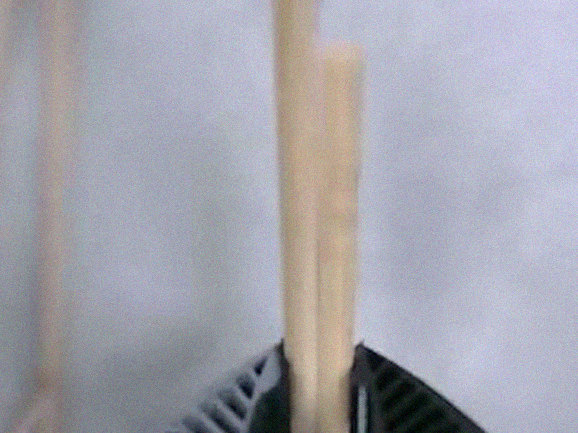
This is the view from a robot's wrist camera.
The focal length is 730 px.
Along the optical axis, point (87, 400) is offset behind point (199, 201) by 2.8 centimeters.
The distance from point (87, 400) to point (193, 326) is 3.7 centimeters.
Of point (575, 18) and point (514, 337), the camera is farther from point (514, 337).
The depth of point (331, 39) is 14.8 centimeters.
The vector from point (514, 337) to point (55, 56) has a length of 12.4 centimeters.
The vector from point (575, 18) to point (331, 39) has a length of 4.9 centimeters.
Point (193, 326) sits 18.0 centimeters from the camera.
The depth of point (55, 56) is 15.4 centimeters.
